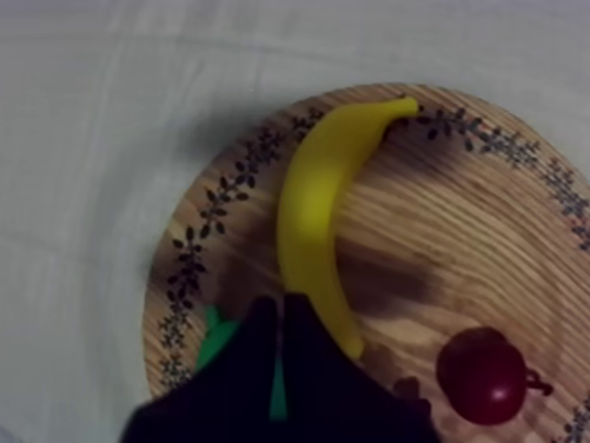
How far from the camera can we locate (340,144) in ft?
0.774

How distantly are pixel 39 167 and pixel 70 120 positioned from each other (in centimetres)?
4.4

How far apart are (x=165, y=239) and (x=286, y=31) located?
0.509ft

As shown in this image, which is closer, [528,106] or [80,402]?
[528,106]

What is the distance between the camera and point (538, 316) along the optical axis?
0.244m

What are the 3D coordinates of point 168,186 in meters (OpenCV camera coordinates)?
(-0.082, -0.023, 0.292)

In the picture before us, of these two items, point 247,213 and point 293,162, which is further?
point 247,213

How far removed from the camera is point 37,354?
303 millimetres

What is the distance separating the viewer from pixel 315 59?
0.915 ft

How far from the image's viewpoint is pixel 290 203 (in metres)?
0.237

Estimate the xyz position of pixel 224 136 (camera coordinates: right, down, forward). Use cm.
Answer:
(-4.5, -5.4, 28.7)

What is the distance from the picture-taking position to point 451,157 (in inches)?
10.01

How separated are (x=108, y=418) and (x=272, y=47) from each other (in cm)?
28.3

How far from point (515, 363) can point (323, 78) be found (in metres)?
0.203

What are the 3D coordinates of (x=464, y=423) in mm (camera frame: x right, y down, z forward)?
(104, 125, 249)

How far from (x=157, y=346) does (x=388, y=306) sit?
146 mm

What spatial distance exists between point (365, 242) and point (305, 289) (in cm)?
5.1

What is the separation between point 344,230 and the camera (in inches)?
10.57

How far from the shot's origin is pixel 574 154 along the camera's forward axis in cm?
25.0

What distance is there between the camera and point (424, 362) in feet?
0.845

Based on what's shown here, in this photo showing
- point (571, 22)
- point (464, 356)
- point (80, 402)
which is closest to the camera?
point (464, 356)

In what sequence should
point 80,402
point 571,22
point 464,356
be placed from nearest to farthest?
1. point 464,356
2. point 571,22
3. point 80,402
